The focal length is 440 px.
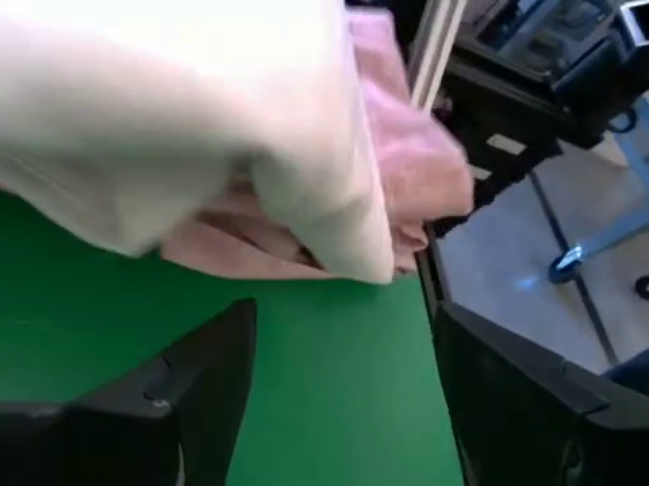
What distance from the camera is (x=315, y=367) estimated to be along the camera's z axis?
200mm

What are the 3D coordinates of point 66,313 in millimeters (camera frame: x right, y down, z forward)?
(-99, 27, 160)

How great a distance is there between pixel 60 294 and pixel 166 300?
0.134 feet

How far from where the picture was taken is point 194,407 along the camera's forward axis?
63mm

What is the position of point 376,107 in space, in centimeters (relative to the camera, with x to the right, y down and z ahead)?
(2.6, -7.0, 22.9)

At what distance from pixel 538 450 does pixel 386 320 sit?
169 mm

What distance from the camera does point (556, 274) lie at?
1952 mm

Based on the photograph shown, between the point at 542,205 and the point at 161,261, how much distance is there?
2.38 m

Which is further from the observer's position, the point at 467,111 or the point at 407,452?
the point at 467,111

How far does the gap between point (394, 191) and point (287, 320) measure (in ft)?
0.26

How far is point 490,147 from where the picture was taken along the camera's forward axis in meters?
0.46

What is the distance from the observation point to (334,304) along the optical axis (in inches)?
8.83

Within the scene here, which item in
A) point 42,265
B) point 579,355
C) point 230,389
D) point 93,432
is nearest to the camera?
point 93,432

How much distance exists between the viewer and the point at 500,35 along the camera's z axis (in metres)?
2.46

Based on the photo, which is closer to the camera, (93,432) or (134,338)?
(93,432)

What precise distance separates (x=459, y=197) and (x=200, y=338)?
168 mm

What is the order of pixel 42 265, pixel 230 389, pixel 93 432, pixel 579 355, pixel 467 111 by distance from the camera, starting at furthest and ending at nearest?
pixel 579 355, pixel 467 111, pixel 42 265, pixel 230 389, pixel 93 432

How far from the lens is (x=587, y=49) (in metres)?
0.45

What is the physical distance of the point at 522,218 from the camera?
6.892 feet

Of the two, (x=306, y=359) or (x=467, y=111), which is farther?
(x=467, y=111)

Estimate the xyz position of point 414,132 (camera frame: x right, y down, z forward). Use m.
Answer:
(0.045, -0.055, 0.224)

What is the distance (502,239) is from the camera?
6.334 ft

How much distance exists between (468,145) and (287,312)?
32.6cm
